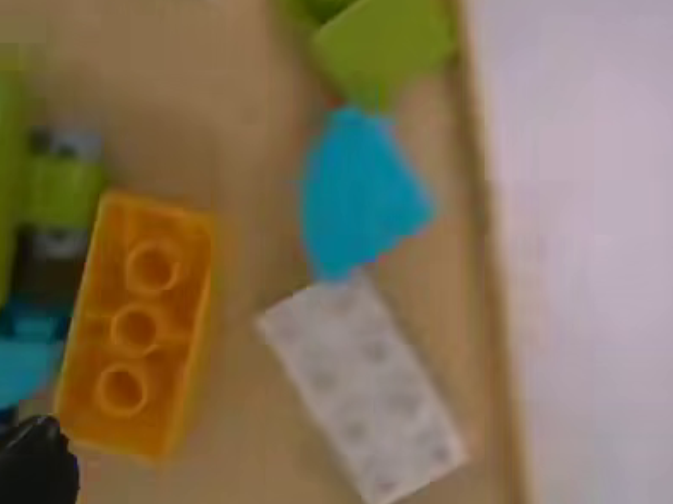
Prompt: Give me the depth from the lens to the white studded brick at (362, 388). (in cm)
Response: ~18.8 centimeters

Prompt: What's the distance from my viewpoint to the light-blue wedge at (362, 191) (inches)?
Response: ~6.4 inches

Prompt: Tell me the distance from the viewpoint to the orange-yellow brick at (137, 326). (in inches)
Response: ~6.6 inches

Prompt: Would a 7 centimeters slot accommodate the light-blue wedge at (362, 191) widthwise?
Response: yes

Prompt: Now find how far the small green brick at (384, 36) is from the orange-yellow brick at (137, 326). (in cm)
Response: ~9.5 centimeters

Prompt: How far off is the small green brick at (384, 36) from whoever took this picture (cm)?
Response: ~16.5 centimeters

